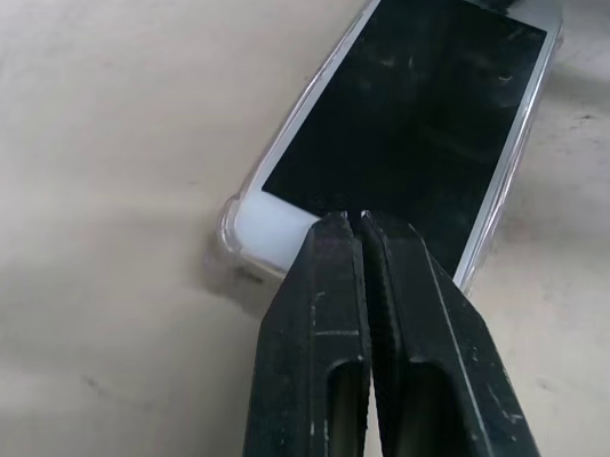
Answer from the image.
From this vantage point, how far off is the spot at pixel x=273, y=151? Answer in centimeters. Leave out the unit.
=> 11.4
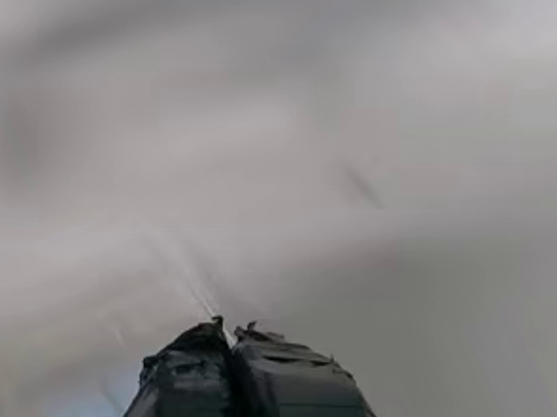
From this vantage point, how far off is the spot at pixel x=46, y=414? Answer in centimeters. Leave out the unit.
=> 14.7
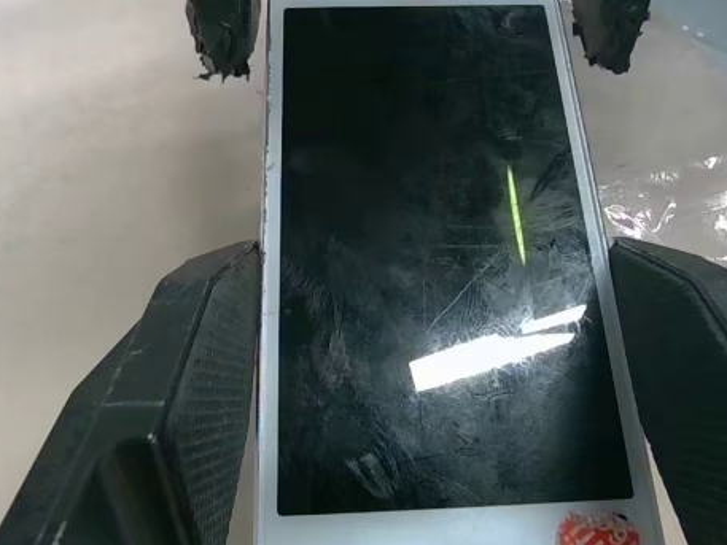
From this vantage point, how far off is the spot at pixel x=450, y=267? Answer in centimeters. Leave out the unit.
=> 10.1
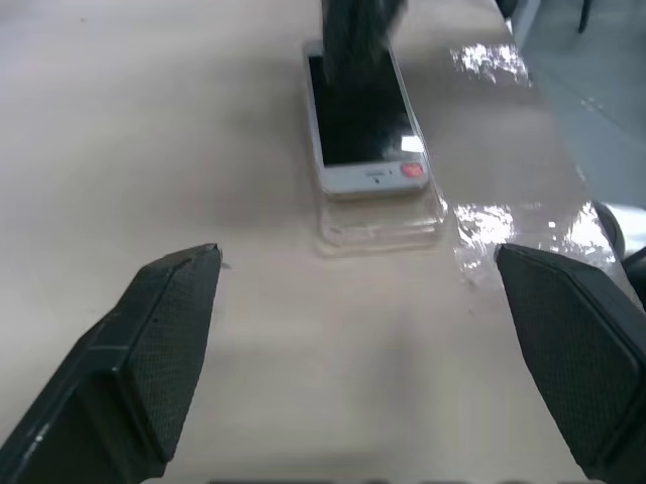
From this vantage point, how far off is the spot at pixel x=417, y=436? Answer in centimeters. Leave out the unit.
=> 13.1
